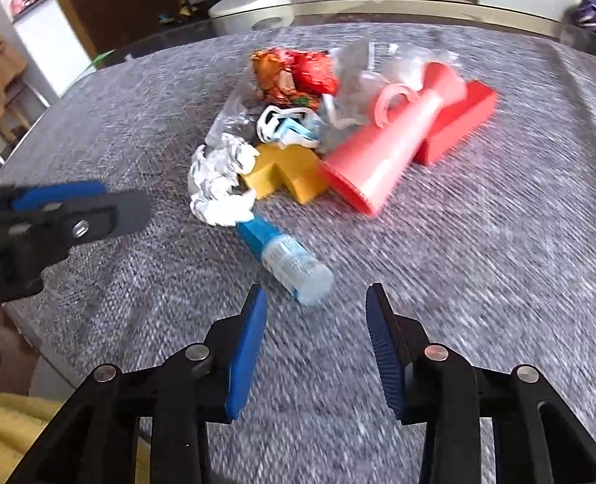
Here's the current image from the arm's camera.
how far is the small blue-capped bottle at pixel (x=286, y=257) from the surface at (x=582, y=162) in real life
0.199 m
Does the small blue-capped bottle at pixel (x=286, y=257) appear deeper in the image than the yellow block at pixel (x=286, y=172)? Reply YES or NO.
NO
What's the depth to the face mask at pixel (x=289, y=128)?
0.160 m
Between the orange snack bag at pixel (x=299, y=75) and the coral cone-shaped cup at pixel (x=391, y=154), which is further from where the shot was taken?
the orange snack bag
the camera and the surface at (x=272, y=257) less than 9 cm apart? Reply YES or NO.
NO
